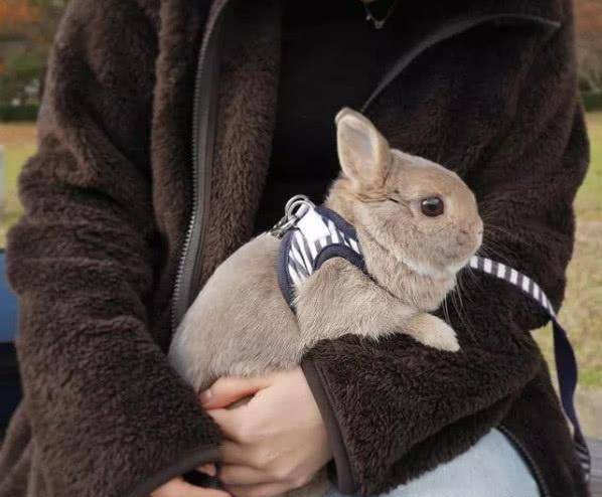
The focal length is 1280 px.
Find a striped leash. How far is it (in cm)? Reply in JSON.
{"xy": [560, 348], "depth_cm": 94.7}
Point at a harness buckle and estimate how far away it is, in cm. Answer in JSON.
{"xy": [292, 215], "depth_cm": 87.3}
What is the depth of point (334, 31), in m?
0.969
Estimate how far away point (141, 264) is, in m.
0.922
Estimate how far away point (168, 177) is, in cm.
91.1
